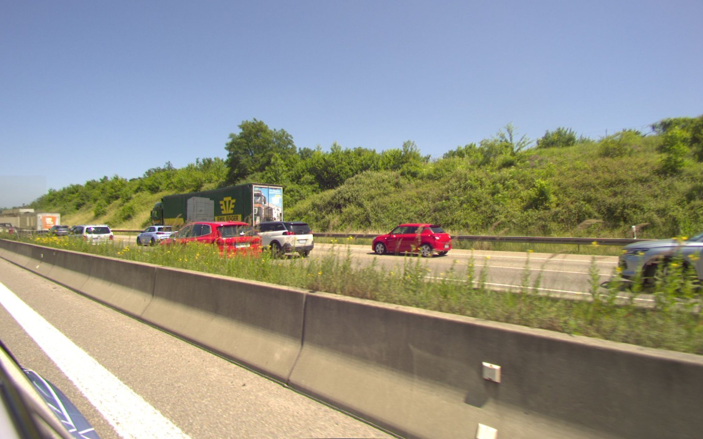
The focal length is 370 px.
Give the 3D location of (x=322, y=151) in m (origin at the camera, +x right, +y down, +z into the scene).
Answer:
(-3.10, -8.32, 46.84)

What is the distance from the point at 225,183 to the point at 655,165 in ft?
187

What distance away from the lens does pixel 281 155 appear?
53.7 m

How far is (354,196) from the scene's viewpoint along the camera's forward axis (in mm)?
34367

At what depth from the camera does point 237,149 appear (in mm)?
57280

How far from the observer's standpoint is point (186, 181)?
7491 cm

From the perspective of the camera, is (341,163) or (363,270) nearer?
(363,270)

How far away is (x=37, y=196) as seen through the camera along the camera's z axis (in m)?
19.7

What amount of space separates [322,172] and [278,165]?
242 inches

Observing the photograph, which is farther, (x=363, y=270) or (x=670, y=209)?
(x=670, y=209)

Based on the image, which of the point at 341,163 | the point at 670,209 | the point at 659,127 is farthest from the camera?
the point at 341,163

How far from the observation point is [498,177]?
28206mm

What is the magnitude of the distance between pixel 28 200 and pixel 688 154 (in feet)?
118

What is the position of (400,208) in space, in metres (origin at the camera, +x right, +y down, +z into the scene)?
(4.54, -0.77, 30.39)

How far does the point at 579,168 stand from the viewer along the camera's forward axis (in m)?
24.6

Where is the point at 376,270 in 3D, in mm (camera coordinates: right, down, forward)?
(1054, 1762, 12681)

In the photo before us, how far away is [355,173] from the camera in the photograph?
4079cm

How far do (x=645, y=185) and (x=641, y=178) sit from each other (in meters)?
0.47

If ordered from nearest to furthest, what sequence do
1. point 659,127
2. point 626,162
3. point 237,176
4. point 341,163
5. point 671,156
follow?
point 671,156
point 626,162
point 659,127
point 341,163
point 237,176

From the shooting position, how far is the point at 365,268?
13.3 meters

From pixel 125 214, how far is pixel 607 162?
80916 millimetres

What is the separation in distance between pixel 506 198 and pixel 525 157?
6537mm

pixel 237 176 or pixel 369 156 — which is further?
pixel 237 176
